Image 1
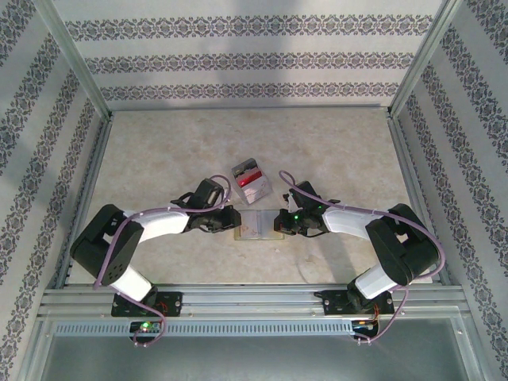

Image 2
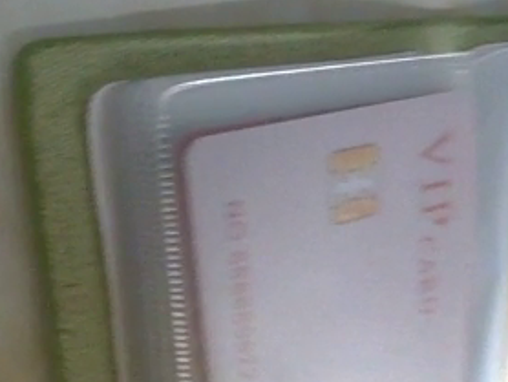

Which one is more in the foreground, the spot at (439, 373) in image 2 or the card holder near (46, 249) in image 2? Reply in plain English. Looks like the card holder near (46, 249) in image 2.
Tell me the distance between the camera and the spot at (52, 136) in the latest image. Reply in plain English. Its depth is about 8.9 centimeters.
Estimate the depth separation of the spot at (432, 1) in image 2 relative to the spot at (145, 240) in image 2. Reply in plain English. Something like 3.9 centimeters.
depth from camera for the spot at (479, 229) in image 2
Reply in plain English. The depth is 13.4 centimeters.
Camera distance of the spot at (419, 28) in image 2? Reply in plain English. 12.9 centimeters from the camera.
